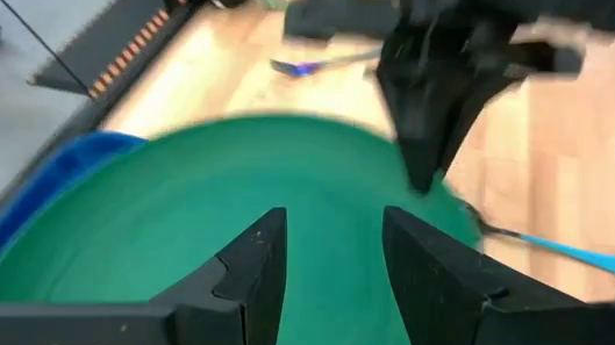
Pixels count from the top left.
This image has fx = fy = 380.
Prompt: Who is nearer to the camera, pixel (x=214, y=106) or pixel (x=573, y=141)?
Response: pixel (x=573, y=141)

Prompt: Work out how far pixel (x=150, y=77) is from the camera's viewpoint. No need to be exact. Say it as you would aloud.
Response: twenty-two inches

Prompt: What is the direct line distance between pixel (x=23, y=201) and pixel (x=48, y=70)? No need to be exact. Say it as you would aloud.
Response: eighty-one inches

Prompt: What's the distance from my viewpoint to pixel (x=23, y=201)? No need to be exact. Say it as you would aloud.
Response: seventeen inches

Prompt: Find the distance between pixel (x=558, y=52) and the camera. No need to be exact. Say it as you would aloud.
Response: nine inches

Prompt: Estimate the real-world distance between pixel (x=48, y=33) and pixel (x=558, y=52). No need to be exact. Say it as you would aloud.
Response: one hundred ten inches

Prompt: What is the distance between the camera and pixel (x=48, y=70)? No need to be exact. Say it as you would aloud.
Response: eighty-one inches

